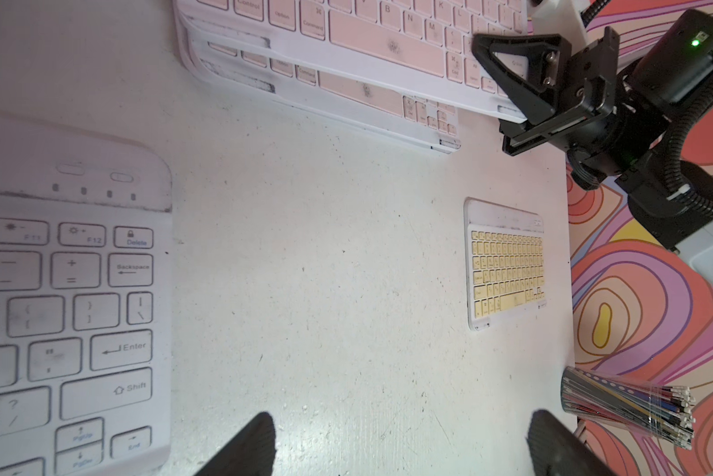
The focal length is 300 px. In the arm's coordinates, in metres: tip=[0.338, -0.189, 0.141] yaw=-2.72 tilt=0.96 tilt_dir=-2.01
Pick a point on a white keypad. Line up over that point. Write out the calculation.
White keypad: pixel (54, 356)
Going straight down, the gripper lands at: (250, 364)
Error right in the image ≈ -0.079 m
Error up in the image ≈ 0.015 m
Image right, in the arm's axes = (cos(yaw), sin(yaw)) = (cos(-2.72), sin(-2.72)) = (-0.912, -0.409)
Image up, in the arm's axes = (-sin(yaw), cos(yaw)) = (0.409, -0.912)
Move = error right * image right + error up * image up = -0.079 * (-0.912, -0.409) + 0.015 * (0.409, -0.912) = (0.078, 0.019) m
New position = tip + move = (0.338, -0.189) + (0.078, 0.019) = (0.416, -0.170) m
Length of the move = sqrt(0.078^2 + 0.019^2) = 0.080 m
Lined up to begin with (within 0.02 m)? 0.080 >= 0.02, so no
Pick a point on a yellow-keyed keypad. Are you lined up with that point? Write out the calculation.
Yellow-keyed keypad: pixel (508, 278)
Going straight down, the gripper lands at: (250, 364)
Error right in the image ≈ 0.342 m
Error up in the image ≈ 0.056 m
Image right, in the arm's axes = (cos(yaw), sin(yaw)) = (cos(-2.72), sin(-2.72)) = (-0.912, -0.409)
Image up, in the arm's axes = (-sin(yaw), cos(yaw)) = (0.409, -0.912)
Move = error right * image right + error up * image up = 0.342 * (-0.912, -0.409) + 0.056 * (0.409, -0.912) = (-0.289, -0.191) m
New position = tip + move = (0.338, -0.189) + (-0.289, -0.191) = (0.049, -0.380) m
Length of the move = sqrt((-0.289)^2 + (-0.191)^2) = 0.346 m
Lined up (within 0.02 m)? 0.346 >= 0.02, so no
